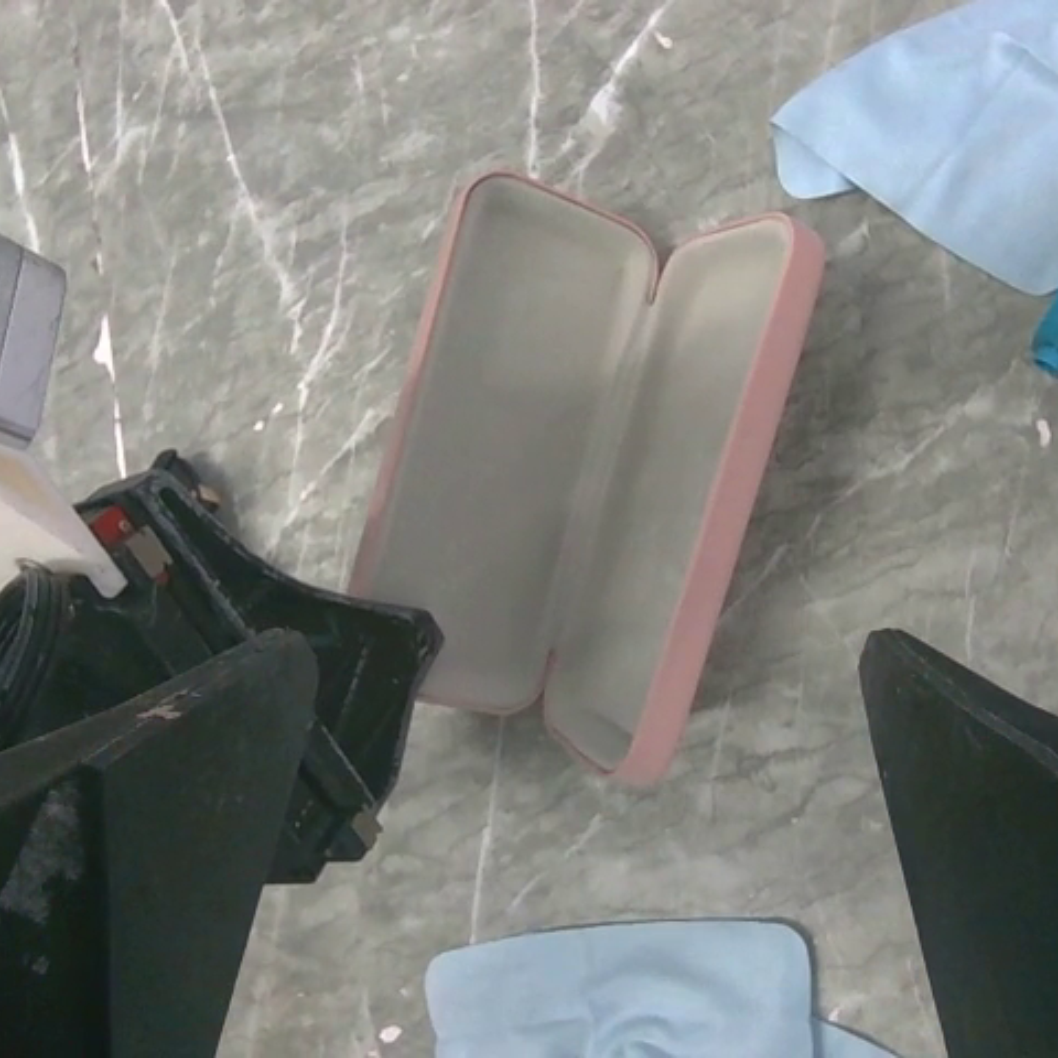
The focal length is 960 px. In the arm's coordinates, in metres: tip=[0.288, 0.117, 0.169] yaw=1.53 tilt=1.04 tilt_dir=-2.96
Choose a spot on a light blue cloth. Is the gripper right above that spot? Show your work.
Light blue cloth: at (633, 990)
Going straight down, the gripper lands at: (779, 647)
Error right in the image ≈ -0.048 m
Error up in the image ≈ -0.109 m
Image right, in the arm's axes = (cos(yaw), sin(yaw)) = (cos(1.53), sin(1.53)) = (0.041, 0.999)
Image up, in the arm's axes = (-sin(yaw), cos(yaw)) = (-0.999, 0.041)
Move = error right × image right + error up × image up = -0.048 × (0.041, 0.999) + (-0.109) × (-0.999, 0.041) = (0.107, -0.052) m
New position = tip + move = (0.288, 0.117) + (0.107, -0.052) = (0.395, 0.065) m
Distance to move = √(0.107² + (-0.052)²) = 0.119 m
Lined up (within 0.02 m)? 0.119 ≥ 0.02, so no
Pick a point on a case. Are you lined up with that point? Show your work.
Case: at (600, 369)
Going straight down, the gripper lands at: (779, 647)
Error right in the image ≈ -0.054 m
Error up in the image ≈ 0.090 m
Image right, in the arm's axes = (cos(yaw), sin(yaw)) = (cos(1.53), sin(1.53)) = (0.041, 0.999)
Image up, in the arm's axes = (-sin(yaw), cos(yaw)) = (-0.999, 0.041)
Move = error right × image right + error up × image up = -0.054 × (0.041, 0.999) + 0.090 × (-0.999, 0.041) = (-0.092, -0.050) m
New position = tip + move = (0.288, 0.117) + (-0.092, -0.050) = (0.196, 0.067) m
Distance to move = √((-0.092)² + (-0.050)²) = 0.105 m
Lined up (within 0.02 m)? 0.105 ≥ 0.02, so no
